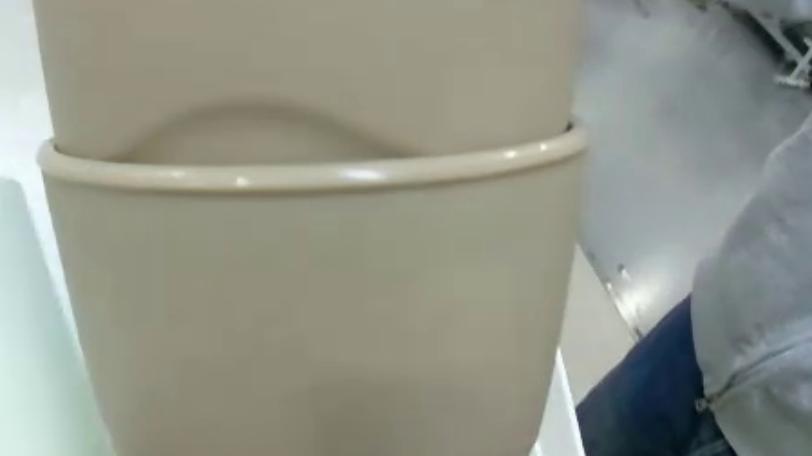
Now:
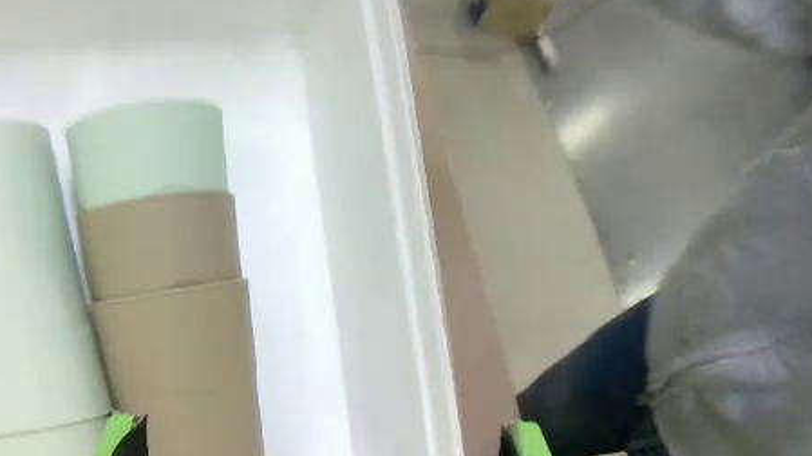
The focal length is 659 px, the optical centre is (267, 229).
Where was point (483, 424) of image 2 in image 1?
out of view
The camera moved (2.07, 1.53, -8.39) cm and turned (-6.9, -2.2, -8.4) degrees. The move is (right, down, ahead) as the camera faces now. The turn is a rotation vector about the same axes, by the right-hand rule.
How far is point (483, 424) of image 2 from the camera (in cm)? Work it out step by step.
In image 1: out of view, so can't triangulate
Depth ≈ 46.0 cm
